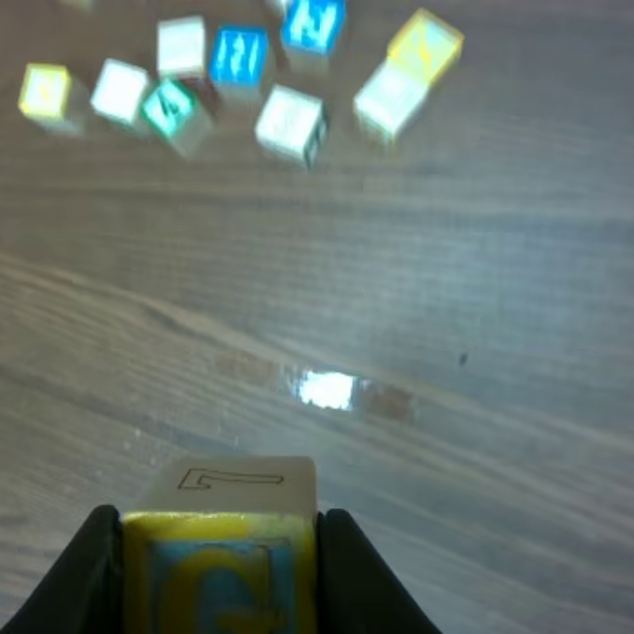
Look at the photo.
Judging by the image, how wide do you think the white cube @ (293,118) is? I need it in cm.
3.7 cm.
